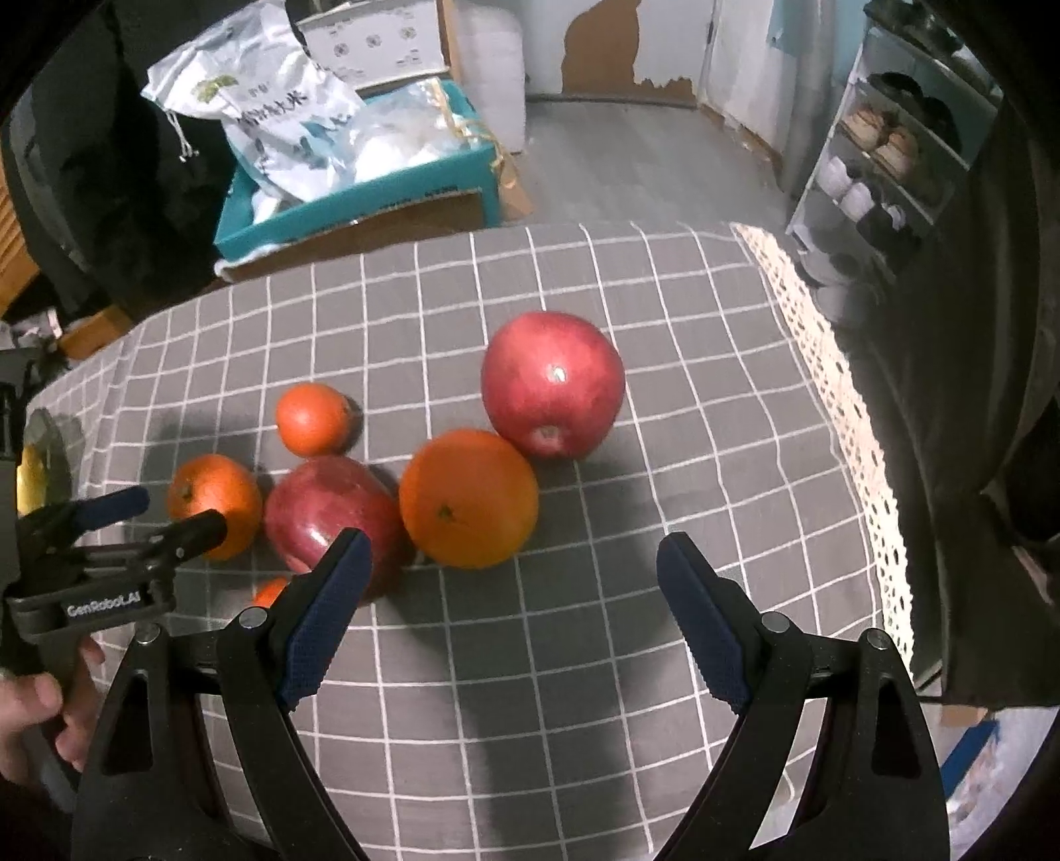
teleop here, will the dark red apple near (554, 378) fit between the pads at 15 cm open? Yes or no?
yes

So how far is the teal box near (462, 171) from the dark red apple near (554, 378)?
35.1 cm

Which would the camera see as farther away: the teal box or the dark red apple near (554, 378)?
the teal box

